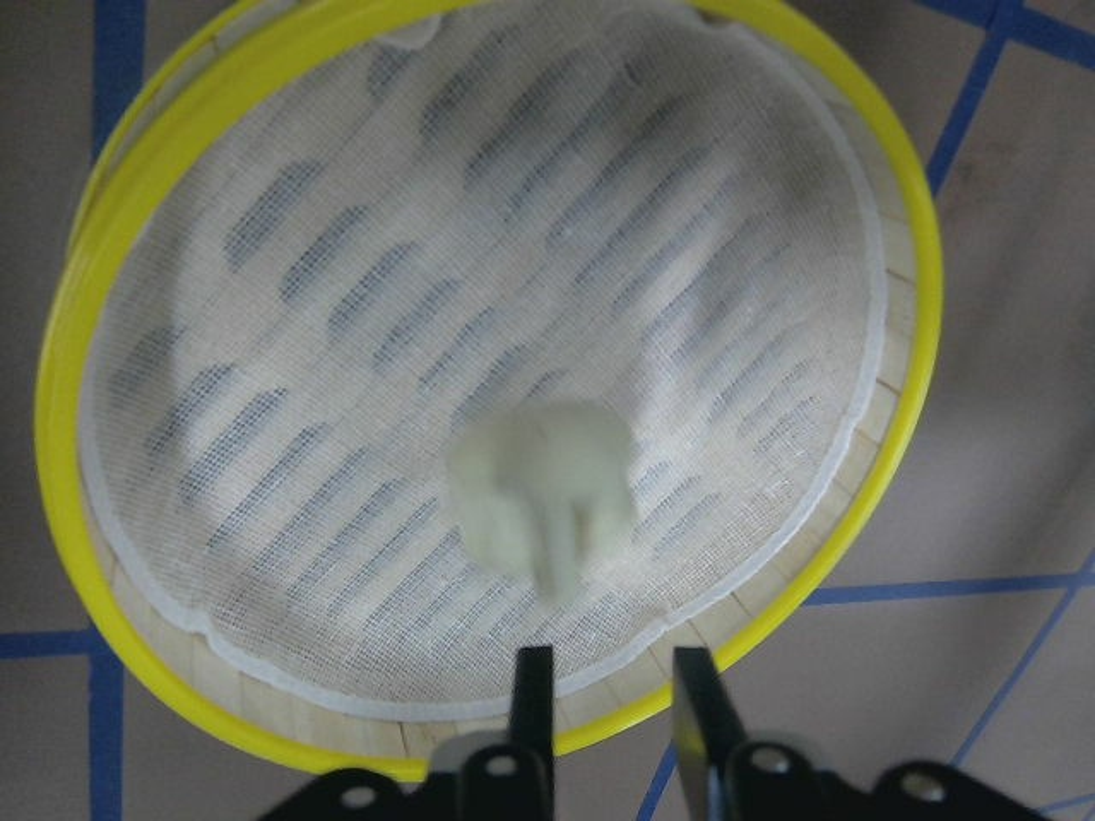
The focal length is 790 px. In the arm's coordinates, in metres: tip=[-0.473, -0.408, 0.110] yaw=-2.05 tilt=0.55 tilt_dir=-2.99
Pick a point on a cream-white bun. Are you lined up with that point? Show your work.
Cream-white bun: pixel (546, 490)
Spot straight below the gripper: (508, 496)
Error right in the image ≈ 0.010 m
Error up in the image ≈ 0.000 m
Image right, in the arm's axes = (cos(yaw), sin(yaw)) = (cos(-2.05), sin(-2.05)) = (-0.461, -0.887)
Image up, in the arm's axes = (-sin(yaw), cos(yaw)) = (0.887, -0.461)
Move = error right × image right + error up × image up = 0.010 × (-0.461, -0.887) + 0.000 × (0.887, -0.461) = (-0.005, -0.009) m
Target = tip + move = (-0.473, -0.408) + (-0.005, -0.009) = (-0.478, -0.417) m
Length of the move = √((-0.005)² + (-0.009)²) = 0.010 m
Lined up (within 0.02 m)? 0.010 < 0.02, so yes
